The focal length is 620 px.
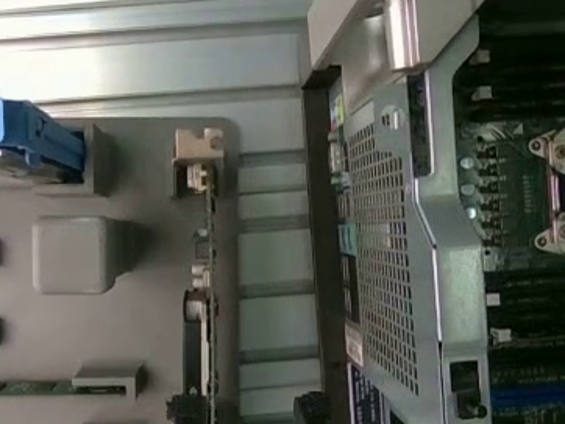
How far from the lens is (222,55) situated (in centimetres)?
37.3

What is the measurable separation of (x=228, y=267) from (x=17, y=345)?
13.3 centimetres

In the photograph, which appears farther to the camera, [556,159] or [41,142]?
[556,159]

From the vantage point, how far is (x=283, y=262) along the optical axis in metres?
0.375

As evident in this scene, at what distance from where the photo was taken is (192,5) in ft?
1.222

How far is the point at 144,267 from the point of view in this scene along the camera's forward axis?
35.9cm

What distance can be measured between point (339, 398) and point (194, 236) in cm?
12.7

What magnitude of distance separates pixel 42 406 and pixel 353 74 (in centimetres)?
25.9

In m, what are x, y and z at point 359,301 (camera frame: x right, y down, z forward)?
(0.039, 0.046, 0.320)

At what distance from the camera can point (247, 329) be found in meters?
0.372

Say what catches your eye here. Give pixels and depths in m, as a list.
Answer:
- gpu (202, 334): 0.286 m

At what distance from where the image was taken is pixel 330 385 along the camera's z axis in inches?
14.11

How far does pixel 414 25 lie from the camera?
0.707 feet

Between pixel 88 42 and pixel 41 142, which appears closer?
pixel 41 142

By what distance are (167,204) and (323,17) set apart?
0.472ft

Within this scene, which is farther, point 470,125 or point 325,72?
point 470,125

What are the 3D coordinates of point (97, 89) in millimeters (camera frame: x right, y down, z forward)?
(-112, -74, 366)

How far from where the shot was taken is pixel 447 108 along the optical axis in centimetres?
22.7
